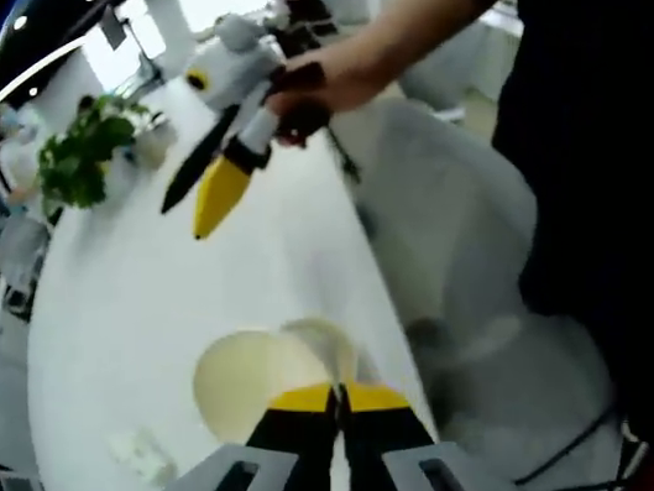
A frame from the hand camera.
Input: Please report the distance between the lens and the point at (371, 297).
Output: 29.5 cm
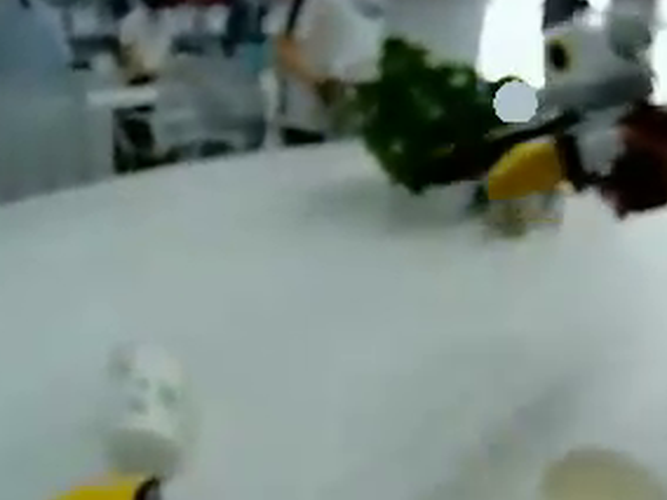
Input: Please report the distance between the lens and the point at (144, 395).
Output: 32.6 cm
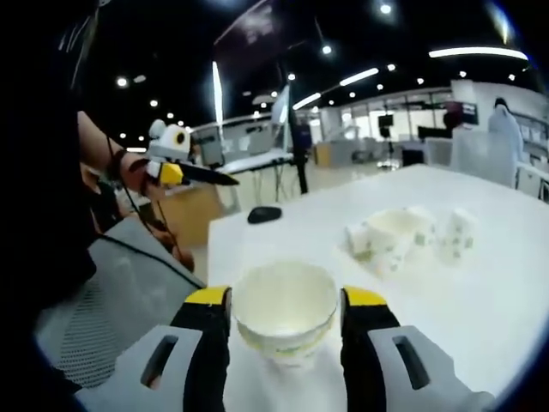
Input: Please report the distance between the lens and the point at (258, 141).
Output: 590.0 cm
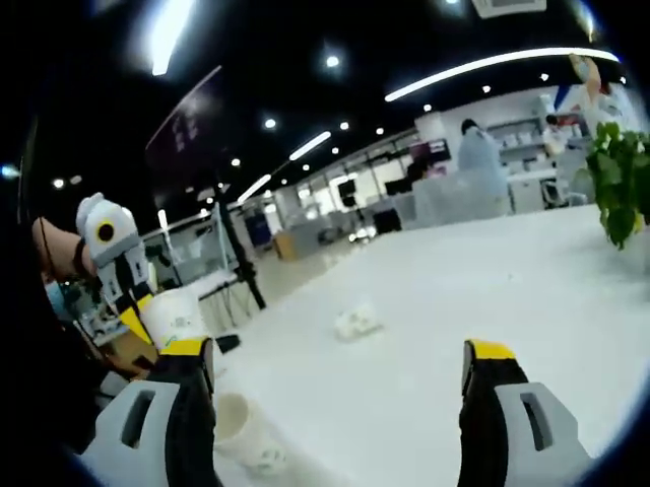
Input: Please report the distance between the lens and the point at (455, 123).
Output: 367.8 cm
